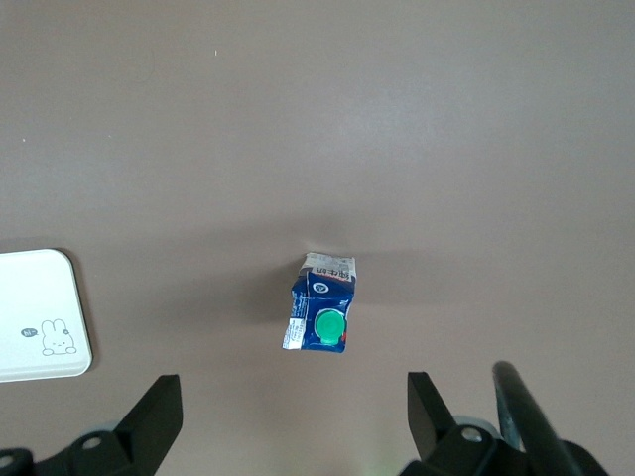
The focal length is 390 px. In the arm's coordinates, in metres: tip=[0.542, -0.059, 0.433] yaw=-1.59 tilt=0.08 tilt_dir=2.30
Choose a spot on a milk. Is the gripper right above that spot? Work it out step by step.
Milk: pixel (322, 317)
Where the gripper would land: (327, 229)
Offset right in the picture: about 0.001 m
Offset up in the picture: about -0.065 m
Picture right, in the arm's axes = (cos(yaw), sin(yaw)) = (cos(-1.59), sin(-1.59)) = (-0.019, -1.000)
Picture up, in the arm's axes = (-sin(yaw), cos(yaw)) = (1.000, -0.019)
Move = offset right * picture right + offset up * picture up = 0.001 * (-0.019, -1.000) + (-0.065) * (1.000, -0.019) = (-0.065, 0.000) m
New position = tip + move = (0.542, -0.059) + (-0.065, 0.000) = (0.477, -0.059) m
Length of the move = sqrt((-0.065)^2 + 0.000^2) = 0.065 m
Lined up (within 0.02 m)? 0.065 >= 0.02, so no
